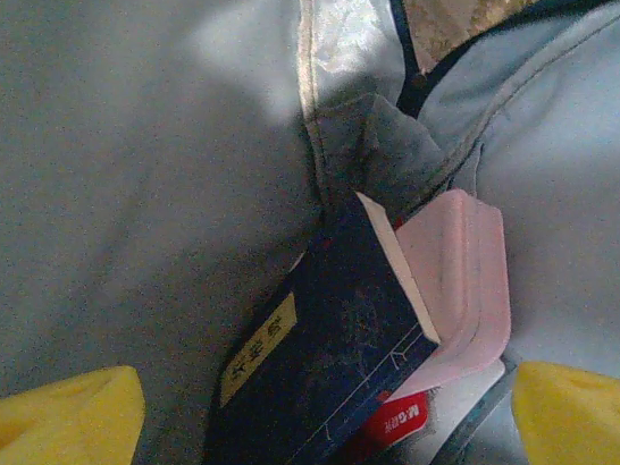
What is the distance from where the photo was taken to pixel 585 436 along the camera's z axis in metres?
0.070

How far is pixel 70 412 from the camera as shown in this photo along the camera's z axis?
73 mm

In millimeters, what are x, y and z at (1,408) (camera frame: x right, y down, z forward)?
(-51, 29, 75)

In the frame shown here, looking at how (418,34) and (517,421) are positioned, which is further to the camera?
(418,34)

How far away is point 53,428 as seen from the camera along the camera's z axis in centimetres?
6.8

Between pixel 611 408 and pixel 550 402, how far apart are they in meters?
0.012

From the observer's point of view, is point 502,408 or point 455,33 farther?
point 455,33

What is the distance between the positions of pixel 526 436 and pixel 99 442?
82 millimetres

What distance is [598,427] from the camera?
66mm

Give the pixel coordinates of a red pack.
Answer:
[393, 427]

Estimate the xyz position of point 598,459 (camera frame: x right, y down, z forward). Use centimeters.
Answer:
(4.4, 3.5, 6.7)

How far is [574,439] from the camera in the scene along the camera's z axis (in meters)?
0.073

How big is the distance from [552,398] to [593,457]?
0.040 feet

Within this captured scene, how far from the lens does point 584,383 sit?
0.257 feet

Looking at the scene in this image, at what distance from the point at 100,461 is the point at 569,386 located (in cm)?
8.4

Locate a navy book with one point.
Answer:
(319, 364)

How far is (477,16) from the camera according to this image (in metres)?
0.425

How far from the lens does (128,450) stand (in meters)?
0.092
